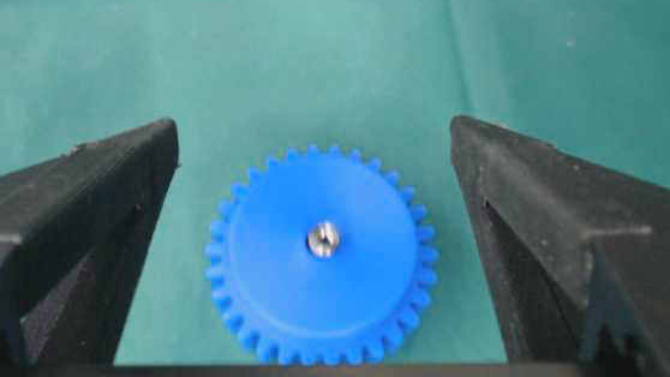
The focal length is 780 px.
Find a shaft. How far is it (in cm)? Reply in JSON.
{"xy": [322, 240], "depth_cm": 29.1}
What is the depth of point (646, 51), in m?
0.380
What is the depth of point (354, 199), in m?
0.299
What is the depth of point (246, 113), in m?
0.358
